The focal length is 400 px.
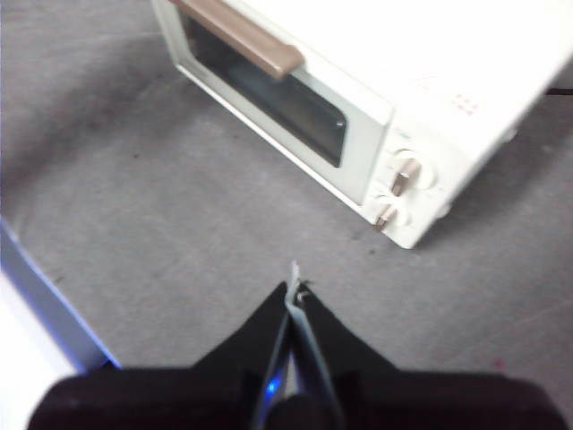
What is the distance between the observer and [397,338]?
0.397 m

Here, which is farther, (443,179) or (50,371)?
(50,371)

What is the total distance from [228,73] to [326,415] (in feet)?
1.350

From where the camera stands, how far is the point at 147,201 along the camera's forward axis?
45.9 cm

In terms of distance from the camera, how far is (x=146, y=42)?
0.562 metres

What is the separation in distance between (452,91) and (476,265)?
226 mm

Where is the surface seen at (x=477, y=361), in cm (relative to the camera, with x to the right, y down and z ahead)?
(17.6, 14.1, 38.8)

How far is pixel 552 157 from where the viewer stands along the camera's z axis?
0.484 m

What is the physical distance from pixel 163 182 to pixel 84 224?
95 mm

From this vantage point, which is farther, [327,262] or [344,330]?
[327,262]

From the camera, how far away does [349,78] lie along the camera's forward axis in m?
0.285

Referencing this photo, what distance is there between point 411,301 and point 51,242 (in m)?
0.386

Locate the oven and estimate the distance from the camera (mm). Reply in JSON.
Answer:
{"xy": [358, 98], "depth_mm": 293}

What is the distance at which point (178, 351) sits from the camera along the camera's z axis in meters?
0.392

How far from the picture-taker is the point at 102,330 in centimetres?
39.9

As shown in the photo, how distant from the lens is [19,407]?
0.370 meters

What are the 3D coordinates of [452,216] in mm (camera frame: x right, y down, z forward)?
(177, 3, 451)

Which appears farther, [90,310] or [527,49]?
[90,310]
